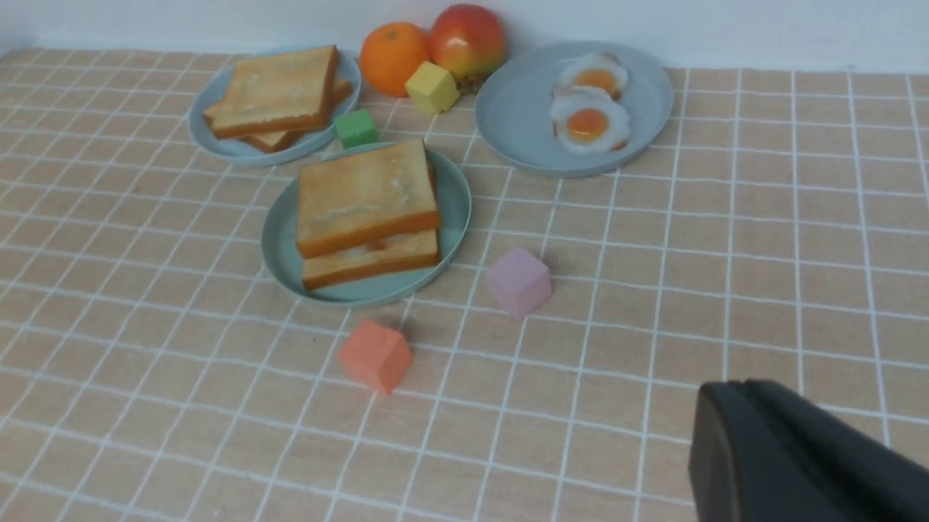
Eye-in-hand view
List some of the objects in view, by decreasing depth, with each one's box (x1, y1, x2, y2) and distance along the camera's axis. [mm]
toast sandwich: [202, 76, 354, 154]; 704 mm
blue plate: [188, 46, 362, 166]; 689 mm
toast sandwich: [213, 46, 339, 139]; 683 mm
orange fruit: [359, 22, 429, 98]; 662 mm
blue plate: [475, 41, 674, 178]; 655 mm
fried egg: [553, 53, 629, 100]; 647 mm
yellow cube: [405, 62, 459, 114]; 646 mm
green cube: [335, 109, 380, 149]; 634 mm
red yellow apple: [428, 4, 507, 92]; 633 mm
fried egg: [550, 86, 631, 154]; 612 mm
green plate: [261, 142, 472, 307]; 581 mm
toast sandwich: [296, 139, 441, 259]; 551 mm
purple cube: [486, 247, 552, 319]; 487 mm
orange cube: [337, 320, 412, 395]; 467 mm

